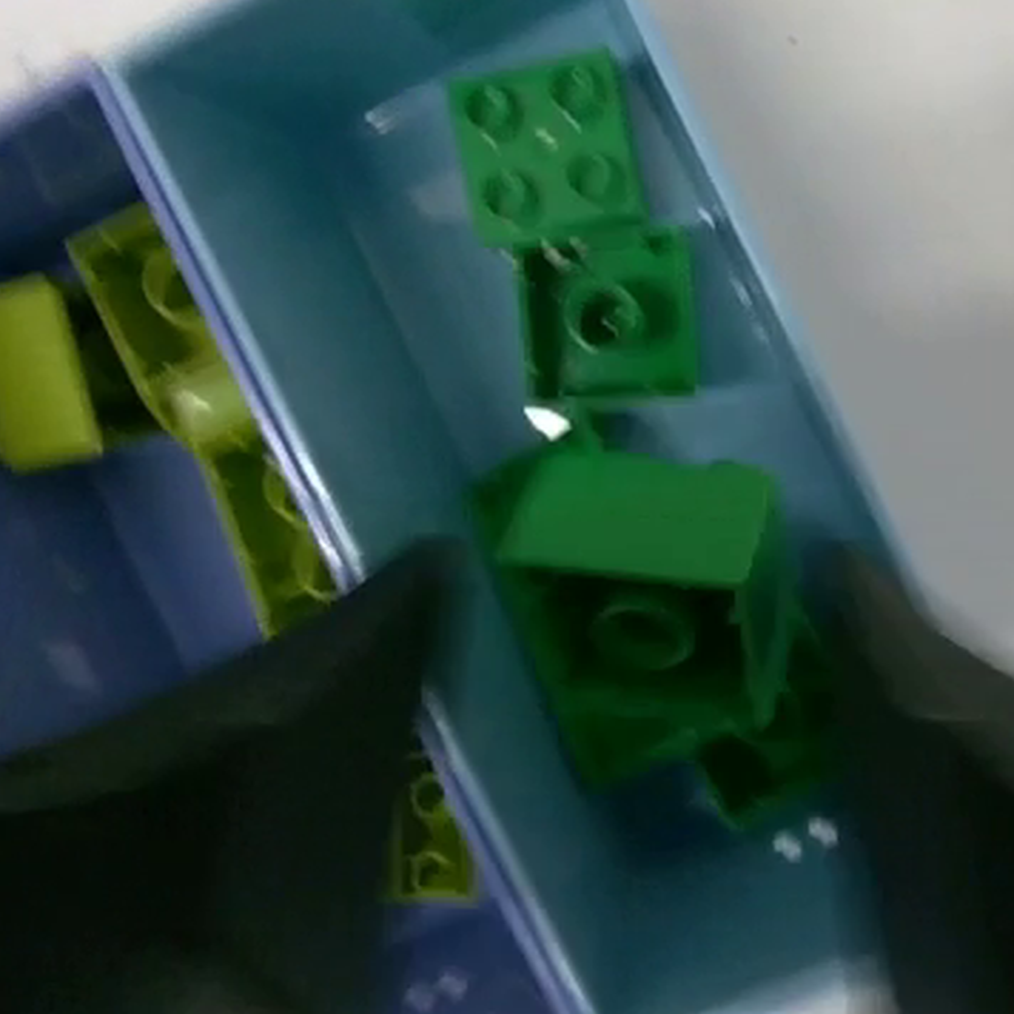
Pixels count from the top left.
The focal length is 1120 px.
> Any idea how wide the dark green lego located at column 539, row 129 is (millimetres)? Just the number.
32
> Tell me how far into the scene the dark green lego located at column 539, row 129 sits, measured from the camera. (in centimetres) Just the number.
20.4
